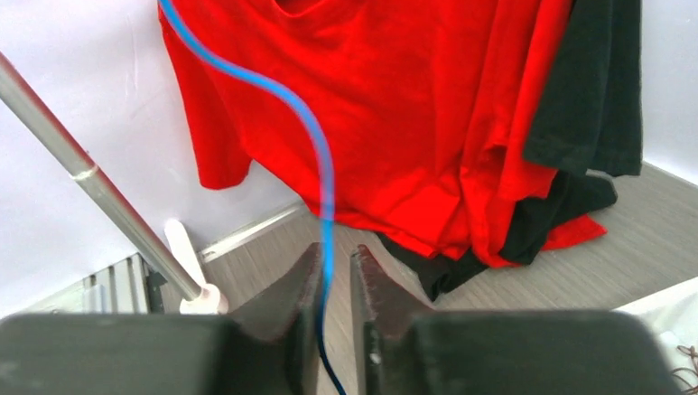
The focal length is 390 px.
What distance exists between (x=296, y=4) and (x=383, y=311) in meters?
0.362

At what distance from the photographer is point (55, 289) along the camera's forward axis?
23.61 inches

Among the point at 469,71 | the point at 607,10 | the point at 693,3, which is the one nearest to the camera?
the point at 607,10

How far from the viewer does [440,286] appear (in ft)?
1.530

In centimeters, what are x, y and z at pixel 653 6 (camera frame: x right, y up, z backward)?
(38.3, 24.0, -49.6)

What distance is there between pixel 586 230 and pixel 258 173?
0.493 metres

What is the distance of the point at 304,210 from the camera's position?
0.641 m

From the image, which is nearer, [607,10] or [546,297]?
[607,10]

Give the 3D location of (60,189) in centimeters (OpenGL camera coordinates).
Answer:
(-39.4, 1.1, -52.2)

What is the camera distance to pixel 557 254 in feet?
1.613

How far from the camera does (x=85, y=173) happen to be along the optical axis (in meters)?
0.345

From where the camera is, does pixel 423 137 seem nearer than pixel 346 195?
Yes

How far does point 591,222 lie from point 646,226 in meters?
0.066

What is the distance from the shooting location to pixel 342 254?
557 mm

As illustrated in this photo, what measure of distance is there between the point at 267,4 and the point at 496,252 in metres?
0.372

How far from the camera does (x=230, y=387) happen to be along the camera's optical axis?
1.57 inches

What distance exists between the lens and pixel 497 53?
0.315 m

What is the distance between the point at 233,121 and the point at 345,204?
0.193 m

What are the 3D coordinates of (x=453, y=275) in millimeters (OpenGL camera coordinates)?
(131, -98, -489)

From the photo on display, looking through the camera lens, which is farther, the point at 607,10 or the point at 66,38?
the point at 66,38

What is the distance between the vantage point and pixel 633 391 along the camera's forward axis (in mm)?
30

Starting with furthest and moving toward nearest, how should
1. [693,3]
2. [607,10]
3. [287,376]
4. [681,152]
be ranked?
1. [681,152]
2. [693,3]
3. [607,10]
4. [287,376]

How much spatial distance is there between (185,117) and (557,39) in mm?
469
